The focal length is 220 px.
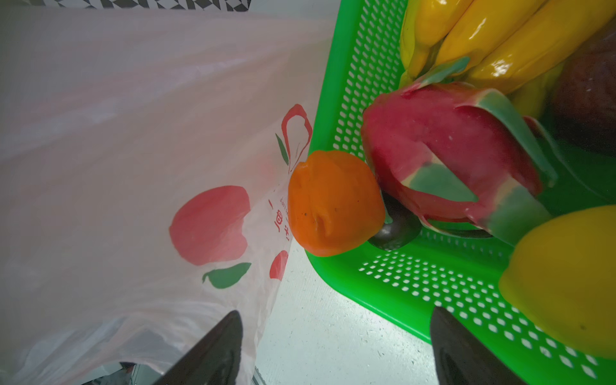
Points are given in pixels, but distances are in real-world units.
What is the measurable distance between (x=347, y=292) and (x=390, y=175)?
8.8 centimetres

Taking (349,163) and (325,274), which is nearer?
(349,163)

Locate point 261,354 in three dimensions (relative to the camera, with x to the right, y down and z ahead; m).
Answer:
(-0.108, 0.237, 0.353)

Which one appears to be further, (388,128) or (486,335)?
(388,128)

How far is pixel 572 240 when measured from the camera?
0.09 metres

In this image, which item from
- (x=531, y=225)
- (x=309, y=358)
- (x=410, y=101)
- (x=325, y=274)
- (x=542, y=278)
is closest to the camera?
(x=542, y=278)

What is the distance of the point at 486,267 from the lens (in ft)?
0.59

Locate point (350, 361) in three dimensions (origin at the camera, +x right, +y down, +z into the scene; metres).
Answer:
(0.028, 0.180, 0.258)

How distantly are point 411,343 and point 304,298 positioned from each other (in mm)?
151

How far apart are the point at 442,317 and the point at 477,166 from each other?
0.09 m

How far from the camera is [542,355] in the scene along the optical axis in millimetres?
107

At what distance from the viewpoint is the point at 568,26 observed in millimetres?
125

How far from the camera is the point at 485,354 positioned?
0.212 ft

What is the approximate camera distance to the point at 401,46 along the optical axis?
23.0 centimetres

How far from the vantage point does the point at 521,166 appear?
12.3cm

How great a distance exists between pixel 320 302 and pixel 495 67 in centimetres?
28.9

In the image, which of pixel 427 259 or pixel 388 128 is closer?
pixel 388 128

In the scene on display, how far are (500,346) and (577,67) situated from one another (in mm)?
154

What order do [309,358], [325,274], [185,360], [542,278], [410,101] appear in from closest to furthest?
[185,360] < [542,278] < [410,101] < [325,274] < [309,358]

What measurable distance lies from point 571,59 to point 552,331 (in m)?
0.15

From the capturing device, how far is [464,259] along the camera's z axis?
0.19 m

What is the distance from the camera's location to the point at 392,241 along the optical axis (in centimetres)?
19.9

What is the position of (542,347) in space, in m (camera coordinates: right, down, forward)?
(0.111, 0.071, 0.111)
